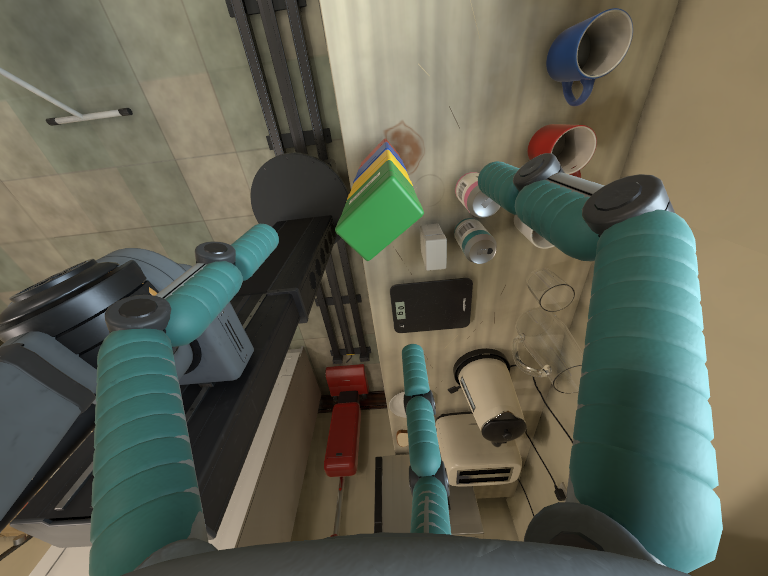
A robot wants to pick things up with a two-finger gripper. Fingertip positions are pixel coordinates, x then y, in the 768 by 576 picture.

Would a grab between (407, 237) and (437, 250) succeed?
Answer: No

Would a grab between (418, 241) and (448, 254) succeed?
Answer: Yes

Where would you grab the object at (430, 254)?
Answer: [[419, 250], [448, 247]]

